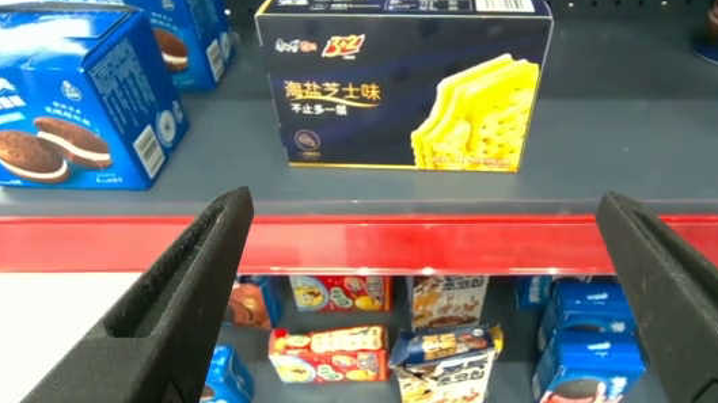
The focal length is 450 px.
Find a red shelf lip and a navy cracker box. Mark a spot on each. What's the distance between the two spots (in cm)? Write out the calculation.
Red shelf lip: pixel (330, 244), depth ≈ 30.2 cm
Navy cracker box: pixel (406, 72), depth ≈ 26.6 cm
Offset across the image ≈ 11.5 cm
Depth offset = 30.2 - 26.6 = 3.6 cm
Total distance = sqrt(offset across the image^2 + depth offset^2) = sqrt(11.5^2 + 3.6^2) = 12.1 cm
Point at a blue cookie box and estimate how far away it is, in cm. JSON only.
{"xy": [65, 65], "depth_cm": 24.0}
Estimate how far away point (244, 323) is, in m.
0.704
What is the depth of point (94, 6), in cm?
28.7
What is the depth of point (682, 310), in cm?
8.9
